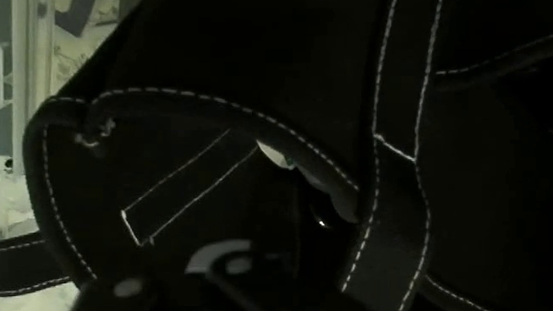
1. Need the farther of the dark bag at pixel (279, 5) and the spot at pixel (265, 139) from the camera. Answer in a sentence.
Checking the dark bag at pixel (279, 5) against the spot at pixel (265, 139), the farther from the camera turns out to be the dark bag at pixel (279, 5).
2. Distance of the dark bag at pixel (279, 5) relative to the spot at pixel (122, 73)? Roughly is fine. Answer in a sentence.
A string stretched from the spot at pixel (122, 73) to the dark bag at pixel (279, 5) would measure 8 centimeters.
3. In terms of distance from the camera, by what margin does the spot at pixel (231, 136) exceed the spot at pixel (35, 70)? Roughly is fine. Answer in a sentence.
Along the optical axis, the spot at pixel (231, 136) lies beyond the spot at pixel (35, 70) by 9 centimeters.
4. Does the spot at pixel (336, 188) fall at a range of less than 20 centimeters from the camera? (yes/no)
no
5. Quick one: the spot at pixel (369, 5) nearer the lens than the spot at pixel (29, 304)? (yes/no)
yes
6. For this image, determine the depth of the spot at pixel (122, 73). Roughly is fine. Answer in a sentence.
Relative to the camera, the spot at pixel (122, 73) sits at a depth of 22 centimeters.
